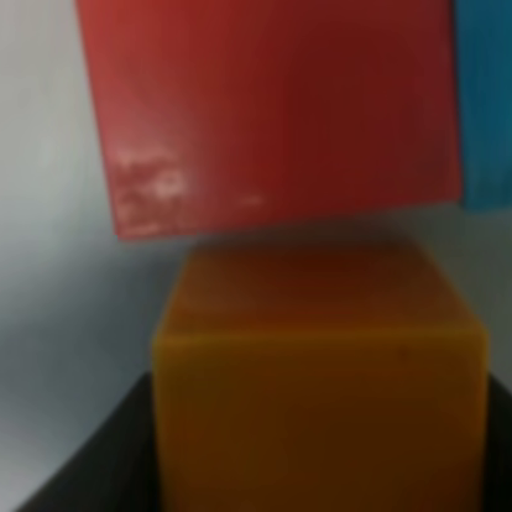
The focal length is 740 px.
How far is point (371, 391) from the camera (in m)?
0.094
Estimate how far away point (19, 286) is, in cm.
12.7
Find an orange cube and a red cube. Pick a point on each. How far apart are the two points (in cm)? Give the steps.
Orange cube: pixel (319, 384), depth ≈ 9.4 cm
Red cube: pixel (270, 72), depth ≈ 9.3 cm
Difference across the image ≈ 4.0 cm
Depth difference = 9.4 - 9.3 = 0.1 cm
Total distance = √(difference across the image² + depth difference²) = √(4.0² + 0.1²) = 4.0 cm
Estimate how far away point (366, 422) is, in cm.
9.5
